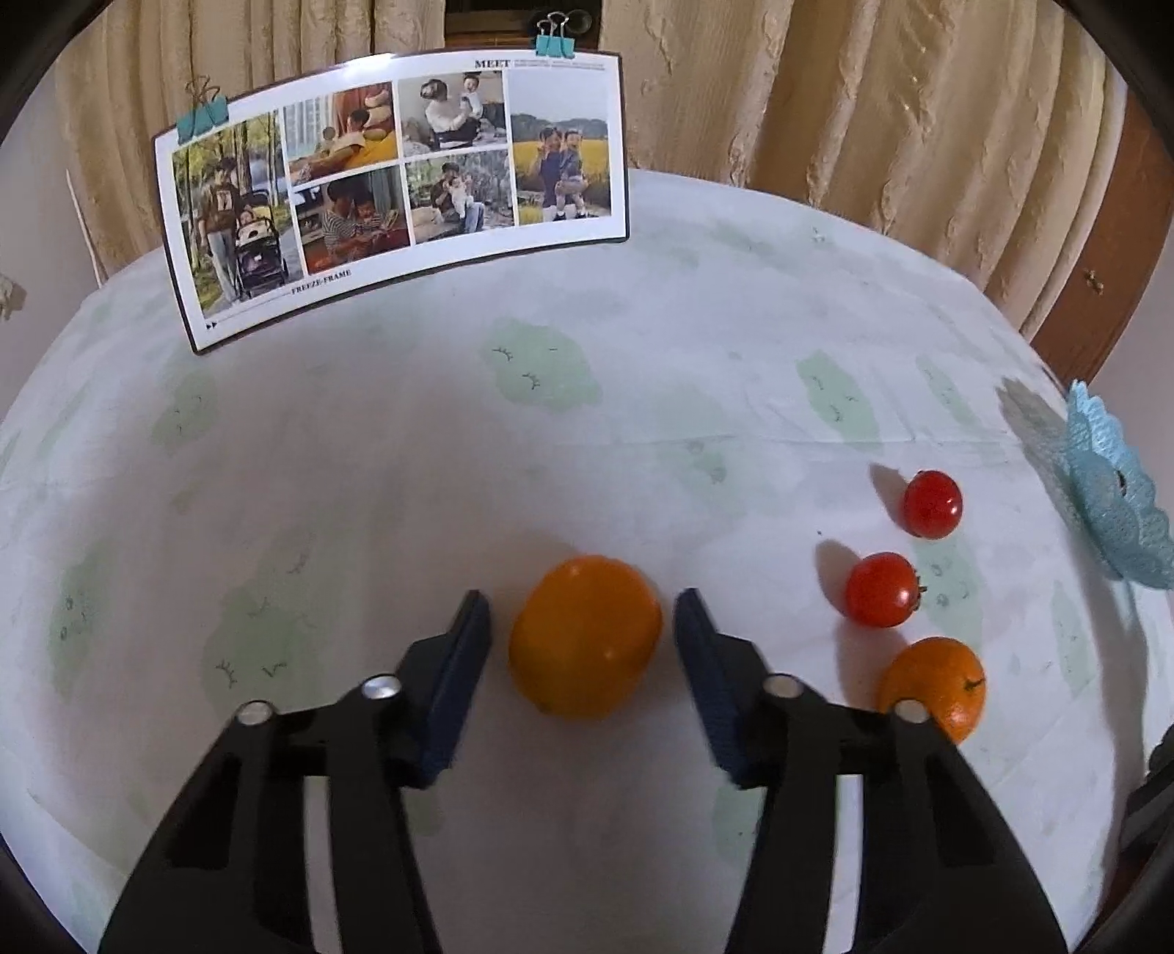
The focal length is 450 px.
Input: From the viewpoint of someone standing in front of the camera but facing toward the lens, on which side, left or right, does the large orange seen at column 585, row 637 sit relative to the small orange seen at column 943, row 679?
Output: right
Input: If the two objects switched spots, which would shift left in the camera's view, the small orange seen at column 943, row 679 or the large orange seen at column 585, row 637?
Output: the small orange
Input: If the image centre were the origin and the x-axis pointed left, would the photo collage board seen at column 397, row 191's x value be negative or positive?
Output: positive
